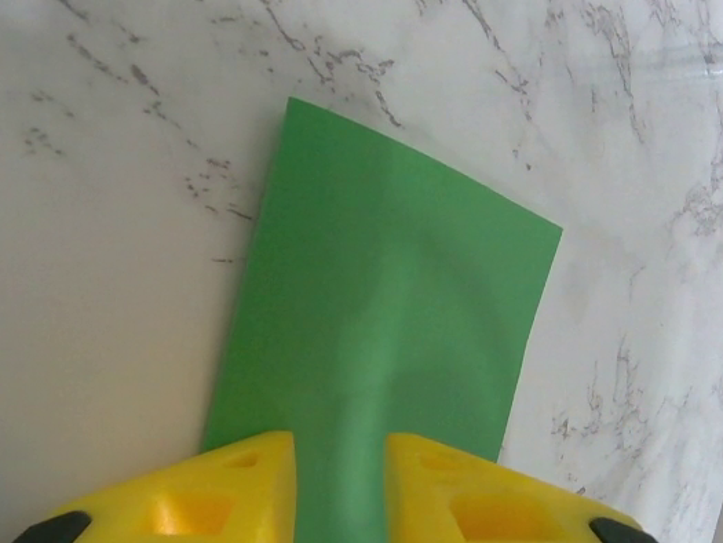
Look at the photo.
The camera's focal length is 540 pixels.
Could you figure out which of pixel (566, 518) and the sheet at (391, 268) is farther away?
the sheet at (391, 268)
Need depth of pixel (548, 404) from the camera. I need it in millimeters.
174mm
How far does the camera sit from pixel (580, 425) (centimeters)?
19.9cm
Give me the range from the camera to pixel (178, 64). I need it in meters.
0.069m
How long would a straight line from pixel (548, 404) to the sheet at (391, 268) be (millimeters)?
100mm
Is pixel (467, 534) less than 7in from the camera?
yep
